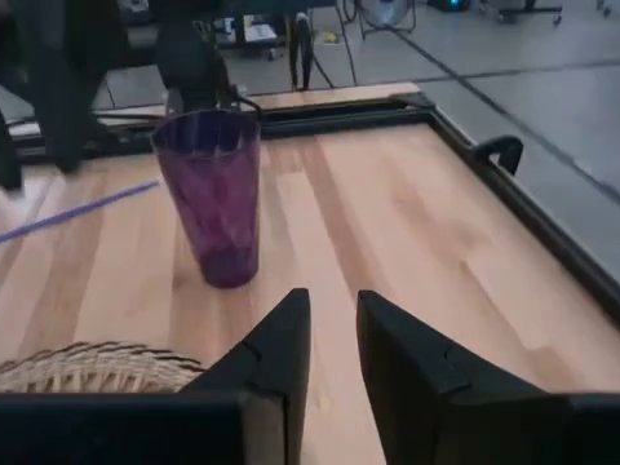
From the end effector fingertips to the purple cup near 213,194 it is 25.2 centimeters.
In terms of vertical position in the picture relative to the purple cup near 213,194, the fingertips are further down.
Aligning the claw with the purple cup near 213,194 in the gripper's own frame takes 7.7 centimeters left and 3.4 centimeters down.
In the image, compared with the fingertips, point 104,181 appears higher.
